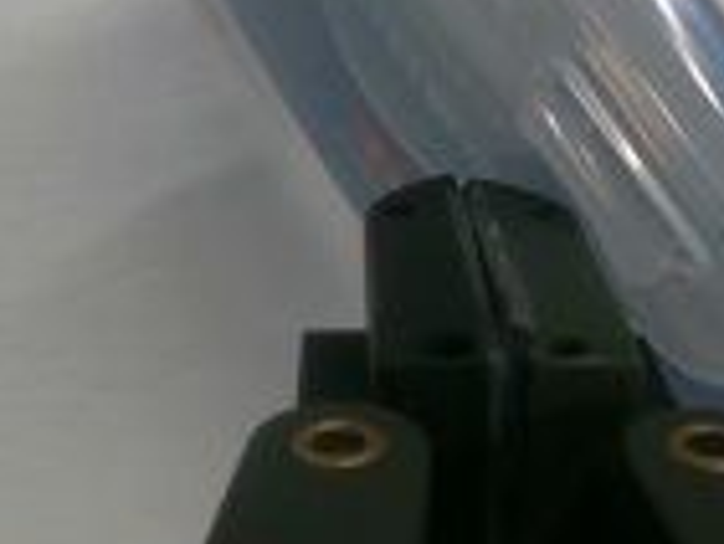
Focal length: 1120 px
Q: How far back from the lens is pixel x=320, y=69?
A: 14.2 cm
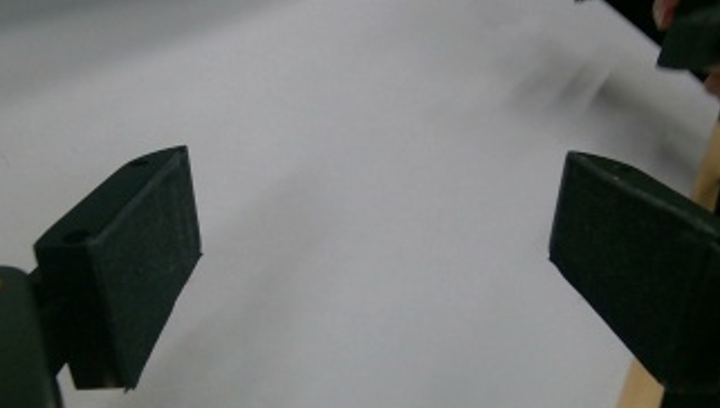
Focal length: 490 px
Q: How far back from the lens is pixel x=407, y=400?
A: 16.4 cm
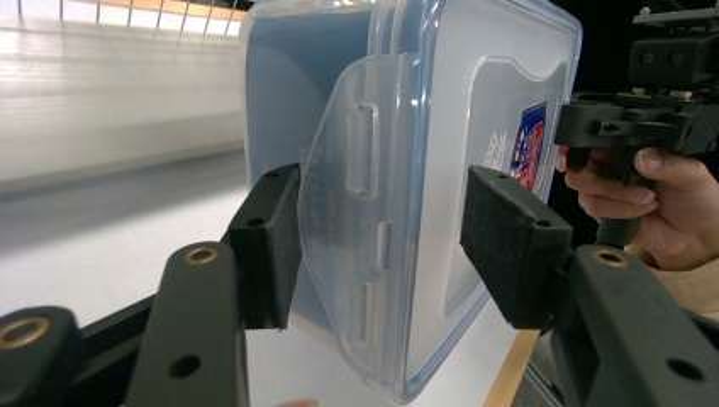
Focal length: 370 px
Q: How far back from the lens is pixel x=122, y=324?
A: 6.7 cm
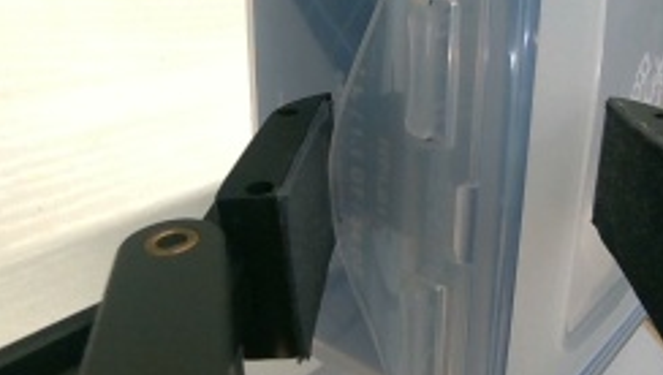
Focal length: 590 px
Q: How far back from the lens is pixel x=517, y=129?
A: 9.1 cm
